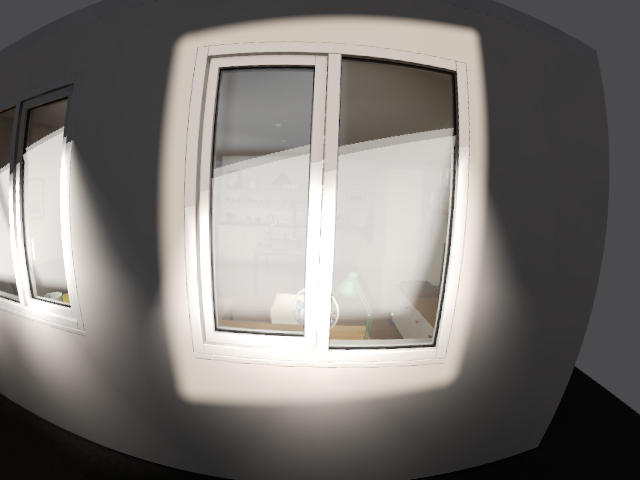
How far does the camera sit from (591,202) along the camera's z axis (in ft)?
3.72

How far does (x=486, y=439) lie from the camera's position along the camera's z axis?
1334mm

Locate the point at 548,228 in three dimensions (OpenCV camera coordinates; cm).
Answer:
(109.6, -5.5, 114.7)

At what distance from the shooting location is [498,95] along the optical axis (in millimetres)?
1053

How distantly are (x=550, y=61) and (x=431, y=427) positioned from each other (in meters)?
2.02

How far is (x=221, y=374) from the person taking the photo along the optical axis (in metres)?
1.21

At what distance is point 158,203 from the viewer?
109.2cm

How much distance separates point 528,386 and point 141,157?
7.484ft

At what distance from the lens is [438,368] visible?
123.2 cm

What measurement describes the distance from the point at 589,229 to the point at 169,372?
227.8 centimetres

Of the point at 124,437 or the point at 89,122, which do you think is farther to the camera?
the point at 124,437

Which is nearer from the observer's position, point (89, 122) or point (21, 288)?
point (89, 122)

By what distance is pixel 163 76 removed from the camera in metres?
1.01

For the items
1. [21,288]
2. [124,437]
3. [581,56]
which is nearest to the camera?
[581,56]

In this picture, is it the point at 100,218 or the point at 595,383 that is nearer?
the point at 100,218

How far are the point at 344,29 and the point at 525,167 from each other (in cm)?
98.4

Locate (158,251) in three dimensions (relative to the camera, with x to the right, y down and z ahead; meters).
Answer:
(-0.671, 0.048, 1.121)

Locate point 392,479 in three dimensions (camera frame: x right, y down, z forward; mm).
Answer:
(433, 1431, 1354)

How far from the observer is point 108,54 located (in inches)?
38.36

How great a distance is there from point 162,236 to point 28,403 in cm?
206.0

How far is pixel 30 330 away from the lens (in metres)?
1.17

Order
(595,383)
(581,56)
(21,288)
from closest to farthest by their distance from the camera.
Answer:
(581,56) < (21,288) < (595,383)

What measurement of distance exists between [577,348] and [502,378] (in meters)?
0.61
